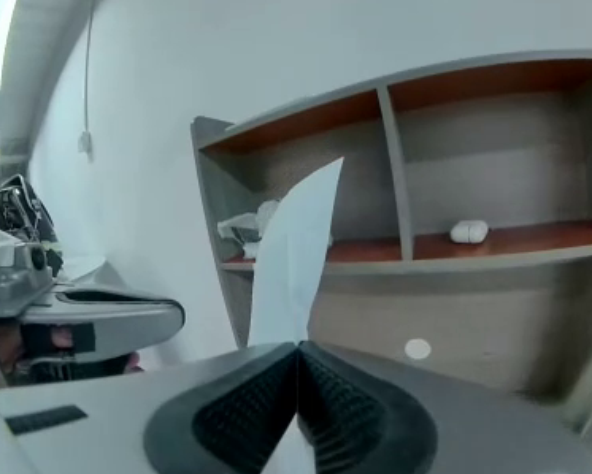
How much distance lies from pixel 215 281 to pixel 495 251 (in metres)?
0.639

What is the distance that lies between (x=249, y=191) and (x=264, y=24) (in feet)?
1.221

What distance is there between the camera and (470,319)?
34.9cm

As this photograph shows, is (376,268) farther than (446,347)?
No

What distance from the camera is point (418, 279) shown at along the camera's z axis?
37.9cm

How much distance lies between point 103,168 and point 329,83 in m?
1.048

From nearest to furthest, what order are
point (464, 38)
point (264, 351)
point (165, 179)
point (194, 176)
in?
point (264, 351), point (464, 38), point (194, 176), point (165, 179)

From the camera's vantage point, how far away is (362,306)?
0.441 m

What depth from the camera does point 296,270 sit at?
0.408ft

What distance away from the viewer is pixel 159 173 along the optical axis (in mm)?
680

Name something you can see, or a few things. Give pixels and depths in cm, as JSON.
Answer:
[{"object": "upright dividers", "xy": [400, 184], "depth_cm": 24.9}]

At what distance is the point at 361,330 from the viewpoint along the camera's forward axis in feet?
1.492

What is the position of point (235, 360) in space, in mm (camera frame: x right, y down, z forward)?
(-24, 49, 88)

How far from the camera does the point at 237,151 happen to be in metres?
0.453

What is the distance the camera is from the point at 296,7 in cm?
37.0

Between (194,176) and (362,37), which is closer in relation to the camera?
(362,37)

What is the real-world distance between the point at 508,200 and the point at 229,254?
47.5cm

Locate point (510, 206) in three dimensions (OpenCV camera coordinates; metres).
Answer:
(0.326, -0.044, 0.289)
